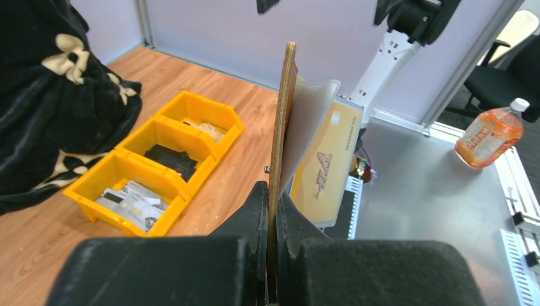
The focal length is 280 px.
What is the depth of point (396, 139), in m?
0.820
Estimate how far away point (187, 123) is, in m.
0.723
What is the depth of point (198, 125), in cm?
72.7
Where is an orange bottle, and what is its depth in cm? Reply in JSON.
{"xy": [493, 132], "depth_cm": 69.0}
